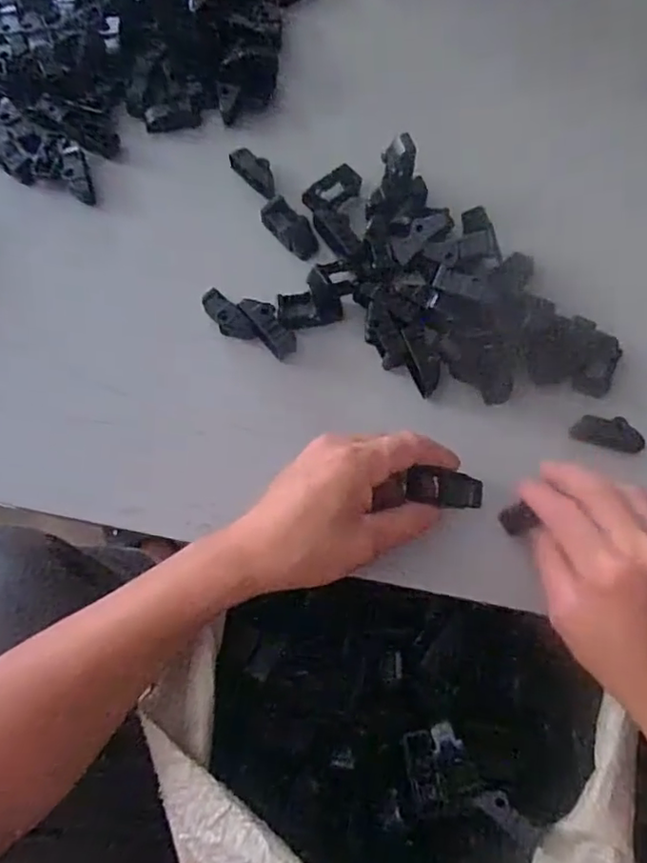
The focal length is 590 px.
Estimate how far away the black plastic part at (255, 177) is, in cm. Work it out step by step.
Opposite edges: (231, 152), (275, 195)
Physical span: about 5.0 cm
Apparent span = sqrt((275 - 231)^2 + (195 - 152)^2) = 62 px
Depth = focal length * physical span / apparent span = 590 * 5.0 / 62 = 47.6 cm
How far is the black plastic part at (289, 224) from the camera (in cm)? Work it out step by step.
Opposite edges: (266, 203), (316, 253)
Physical span: about 5.6 cm
Apparent span = sqrt((316 - 266)^2 + (253 - 203)^2) = 71 px
Depth = focal length * physical span / apparent span = 590 * 5.6 / 71 = 46.5 cm
